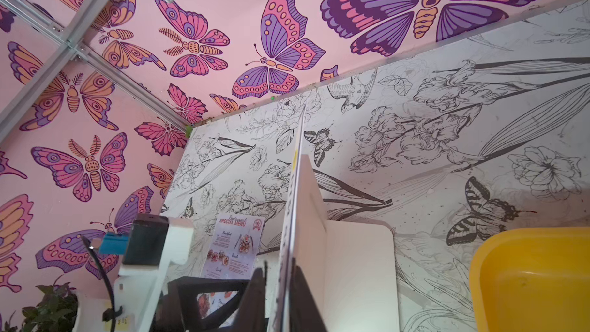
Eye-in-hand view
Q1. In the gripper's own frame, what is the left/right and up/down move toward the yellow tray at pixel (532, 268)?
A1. right: 261 millimetres and down: 108 millimetres

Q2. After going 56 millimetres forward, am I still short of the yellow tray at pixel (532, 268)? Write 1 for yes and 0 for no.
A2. 1

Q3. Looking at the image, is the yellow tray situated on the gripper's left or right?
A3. right

